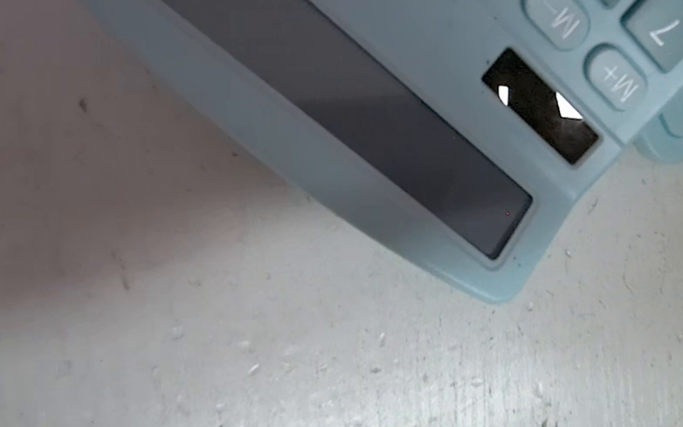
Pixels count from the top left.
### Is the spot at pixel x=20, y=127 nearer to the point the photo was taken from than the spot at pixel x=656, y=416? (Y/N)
Y

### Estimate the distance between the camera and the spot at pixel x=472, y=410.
About 0.172 m from the camera.

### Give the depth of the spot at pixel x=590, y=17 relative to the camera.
I'd say 0.116 m.

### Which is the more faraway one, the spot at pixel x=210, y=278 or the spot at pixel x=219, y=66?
The spot at pixel x=210, y=278 is more distant.

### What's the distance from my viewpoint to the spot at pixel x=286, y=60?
The spot at pixel x=286, y=60 sits about 0.117 m away.

